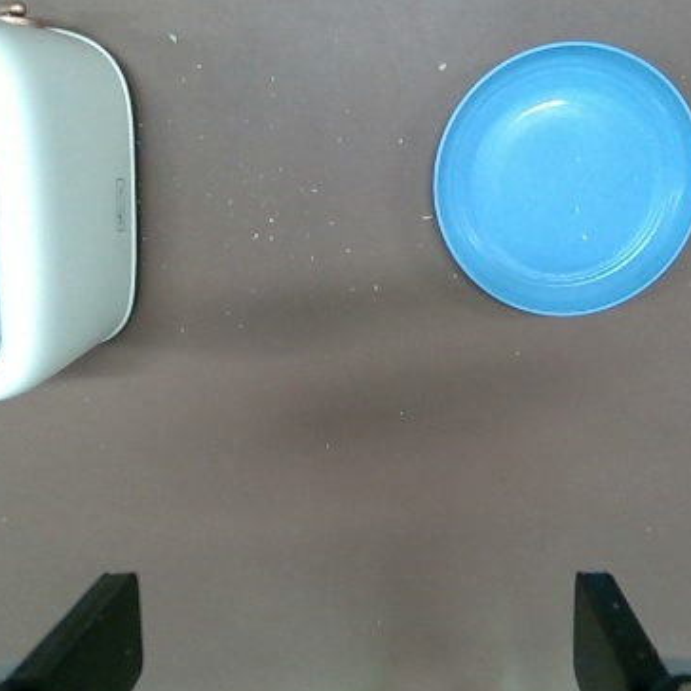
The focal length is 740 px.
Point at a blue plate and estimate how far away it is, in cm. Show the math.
Location: (572, 154)
Endpoints: (569, 44), (569, 314)
Size in the image = 314 − 44 = 270 px
Actual size ≈ 19.7 cm
Distance from the camera = focal length × actual size / size in the image = 740 × 19.7 / 270 = 54.0 cm
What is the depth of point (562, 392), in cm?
60.3
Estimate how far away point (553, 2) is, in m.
0.526
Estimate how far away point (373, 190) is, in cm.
55.9
